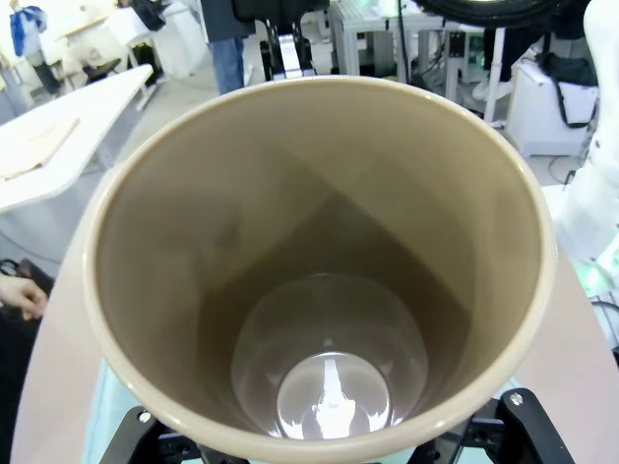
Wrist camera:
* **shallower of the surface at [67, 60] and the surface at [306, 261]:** The surface at [306, 261]
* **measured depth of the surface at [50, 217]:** 204 cm
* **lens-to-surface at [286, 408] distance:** 15 cm
